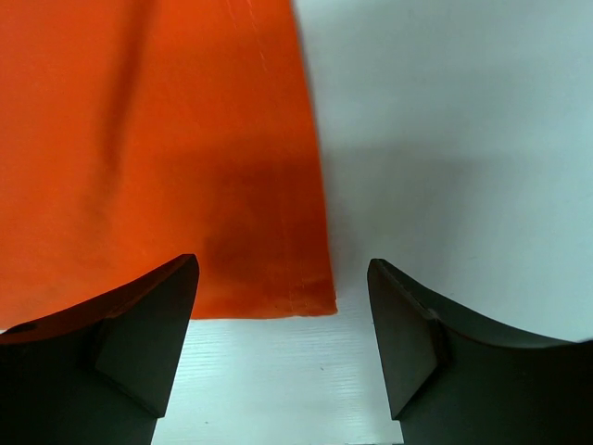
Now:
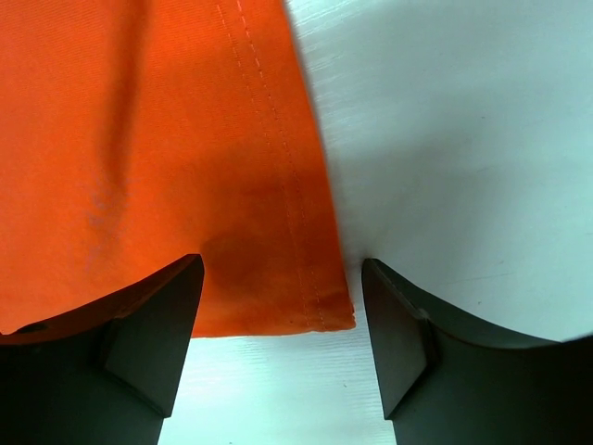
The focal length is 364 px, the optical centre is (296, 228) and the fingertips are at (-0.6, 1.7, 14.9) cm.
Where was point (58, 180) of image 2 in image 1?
[53, 160]
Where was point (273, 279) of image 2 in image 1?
[260, 266]
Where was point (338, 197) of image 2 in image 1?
[329, 189]
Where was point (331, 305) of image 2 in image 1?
[315, 291]
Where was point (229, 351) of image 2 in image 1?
[211, 333]
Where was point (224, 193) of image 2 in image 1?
[218, 181]
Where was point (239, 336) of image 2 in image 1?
[223, 319]
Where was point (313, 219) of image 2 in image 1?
[304, 209]
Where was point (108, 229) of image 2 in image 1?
[100, 210]
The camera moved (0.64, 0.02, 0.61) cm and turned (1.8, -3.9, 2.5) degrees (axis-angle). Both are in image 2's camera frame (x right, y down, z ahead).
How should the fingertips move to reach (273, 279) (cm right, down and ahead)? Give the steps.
In image 1: (260, 266)
Lens distortion: small
With the camera's turn undone = (260, 266) rotated by (-1.8, 3.9, -2.5) degrees = (287, 278)
Disparity in x = 287 − 273 = 14 px
Pixels from centre = 287 − 296 = -9 px
Depth = (focal length × move right − pixels from centre × move ahead) / disparity = (364 × 0.64 − (-9) × 0.61) / 14 = (232.96 − (-5.49)) / 14 = 238.45 / 14 = 17.0 cm
Right of the camera = (x − centre x) × depth / focal length = (273 − 296) × 17.0 / 364 = -1.1 cm
Down from the camera = (y − centre y) × depth / focal length = (279 − 228) × 17.0 / 364 = 2.4 cm
Offset = (right, down, depth) − fingertips = (-1.1, 2.4, 17.0) − (-0.6, 1.7, 14.9) = (-0.5, 0.7, 2.1) cm
Is that point where the fingertips would close? no
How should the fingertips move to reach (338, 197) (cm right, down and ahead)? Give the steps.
In image 1: (329, 189)
Lens distortion: small
With the camera's turn undone = (329, 189) rotated by (-1.8, 3.9, -2.5) degrees = (353, 198)
Disparity in x = 353 − 338 = 15 px
Pixels from centre = 353 − 296 = 57 px
Depth = (focal length × move right − pixels from centre × move ahead) / disparity = (364 × 0.64 − 57 × 0.61) / 15 = (232.96 − 34.77) / 15 = 198.19 / 15 = 13.2 cm
Right of the camera = (x − centre x) × depth / focal length = (338 − 296) × 13.2 / 364 = 1.5 cm
Down from the camera = (y − centre y) × depth / focal length = (197 − 228) × 13.2 / 364 = -1.1 cm
Offset = (right, down, depth) − fingertips = (1.5, -1.1, 13.2) − (-0.6, 1.7, 14.9) = (2.1, -2.8, -1.7) cm
Is that point where the fingertips would close? no
